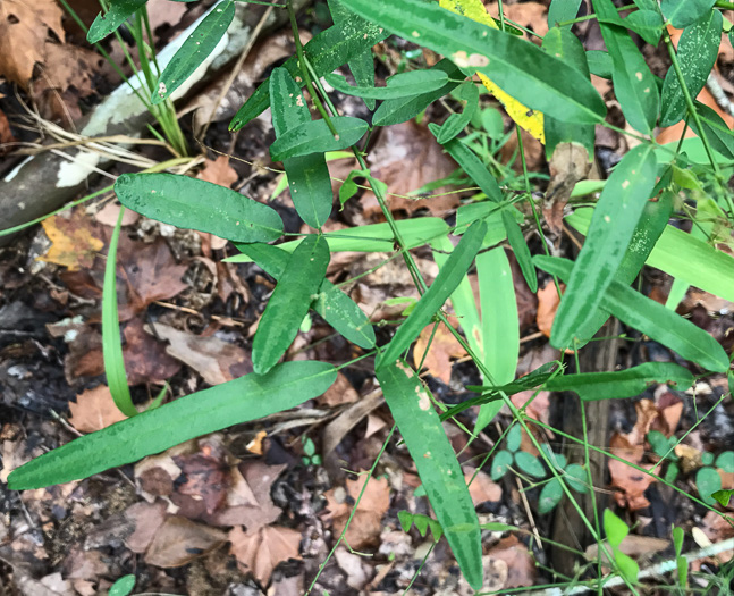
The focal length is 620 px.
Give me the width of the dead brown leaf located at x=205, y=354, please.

Roughly 15 mm.

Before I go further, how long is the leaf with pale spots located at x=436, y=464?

53 mm, roughly.

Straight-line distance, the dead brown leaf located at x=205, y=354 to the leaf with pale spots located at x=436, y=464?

Just about 129 mm.

